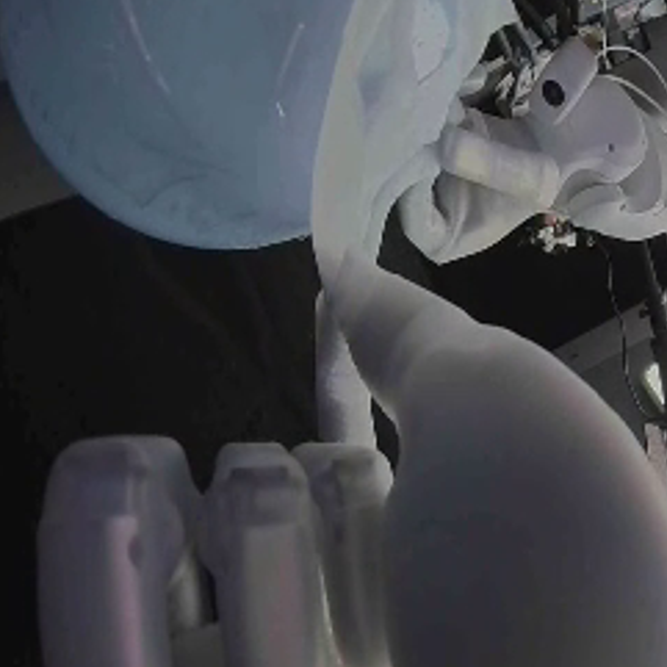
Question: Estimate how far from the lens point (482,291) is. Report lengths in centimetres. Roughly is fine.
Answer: Looks like 273 centimetres.

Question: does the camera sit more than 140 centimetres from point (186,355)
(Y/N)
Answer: N

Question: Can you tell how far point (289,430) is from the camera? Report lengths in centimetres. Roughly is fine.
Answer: Point (289,430) sits about 94 centimetres away.

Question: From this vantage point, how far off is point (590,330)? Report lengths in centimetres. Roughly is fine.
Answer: Around 248 centimetres.

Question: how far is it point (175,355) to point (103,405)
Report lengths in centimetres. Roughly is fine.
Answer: They're about 18 centimetres apart.

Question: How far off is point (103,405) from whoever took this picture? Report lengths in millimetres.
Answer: The depth is 551 millimetres.

